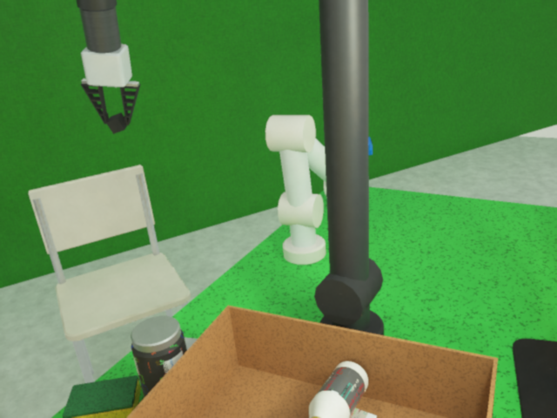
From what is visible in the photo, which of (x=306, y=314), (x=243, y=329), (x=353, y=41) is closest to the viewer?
(x=353, y=41)

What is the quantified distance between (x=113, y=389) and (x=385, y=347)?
0.426 m

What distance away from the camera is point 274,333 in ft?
2.607

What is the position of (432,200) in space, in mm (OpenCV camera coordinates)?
(423, -23, 1405)

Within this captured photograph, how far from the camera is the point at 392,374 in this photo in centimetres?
72.8

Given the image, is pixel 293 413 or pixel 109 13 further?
pixel 109 13

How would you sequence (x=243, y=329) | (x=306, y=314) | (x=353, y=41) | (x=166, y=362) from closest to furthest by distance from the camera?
(x=353, y=41)
(x=166, y=362)
(x=243, y=329)
(x=306, y=314)

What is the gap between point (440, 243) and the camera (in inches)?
46.53

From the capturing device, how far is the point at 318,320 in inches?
37.67

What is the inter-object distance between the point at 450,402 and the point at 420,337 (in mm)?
186

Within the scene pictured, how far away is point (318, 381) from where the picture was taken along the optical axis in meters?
0.796

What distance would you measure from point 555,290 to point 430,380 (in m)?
0.424

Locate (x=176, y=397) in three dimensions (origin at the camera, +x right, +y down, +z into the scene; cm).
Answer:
(-14.1, 26.0, 70.2)

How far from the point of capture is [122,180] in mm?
1994

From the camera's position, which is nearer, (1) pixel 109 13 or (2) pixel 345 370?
(2) pixel 345 370

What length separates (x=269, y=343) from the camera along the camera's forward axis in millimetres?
808

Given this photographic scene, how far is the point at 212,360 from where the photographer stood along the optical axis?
2.566ft

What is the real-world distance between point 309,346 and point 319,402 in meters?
0.138

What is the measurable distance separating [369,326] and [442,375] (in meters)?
0.191

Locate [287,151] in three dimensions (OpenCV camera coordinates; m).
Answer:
(0.019, -0.117, 1.050)

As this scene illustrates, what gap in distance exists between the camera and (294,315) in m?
0.979

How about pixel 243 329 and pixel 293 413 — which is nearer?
pixel 293 413

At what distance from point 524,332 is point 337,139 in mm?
482
